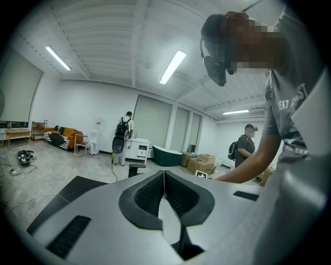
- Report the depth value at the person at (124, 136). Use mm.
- 1928 mm
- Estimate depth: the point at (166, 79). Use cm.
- 180.1 cm
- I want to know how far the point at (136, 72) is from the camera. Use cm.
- 204.3 cm
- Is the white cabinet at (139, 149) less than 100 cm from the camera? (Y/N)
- N
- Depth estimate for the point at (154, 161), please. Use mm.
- 2990 mm
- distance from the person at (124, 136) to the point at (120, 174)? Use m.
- 0.973 m
